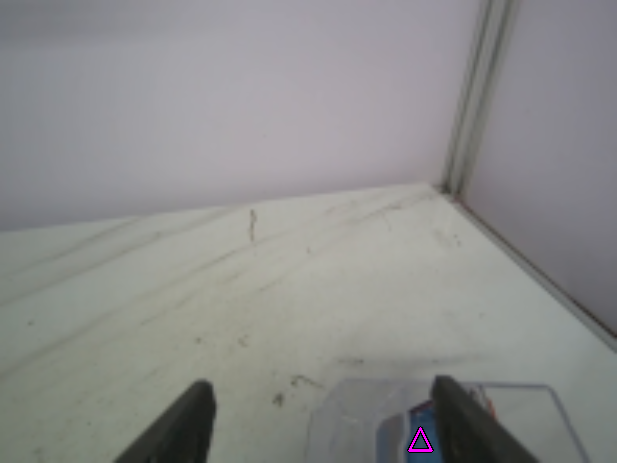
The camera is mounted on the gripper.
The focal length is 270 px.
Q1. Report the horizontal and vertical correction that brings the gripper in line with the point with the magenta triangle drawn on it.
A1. 1.8 inches to the right, then 1.8 inches down.

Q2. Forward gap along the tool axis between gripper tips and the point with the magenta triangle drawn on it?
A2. 0.5 inches.

